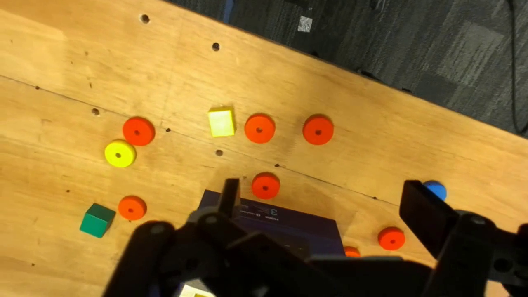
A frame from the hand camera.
I'm about to grab the small yellow block at <221, 122>. How wide is it? -> 2.9 centimetres
Teleop here, how wide is the green block at <97, 220> so I can set the jaws? -> 3.6 centimetres
What's the camera's distance to the yellow disc? -> 38.6 centimetres
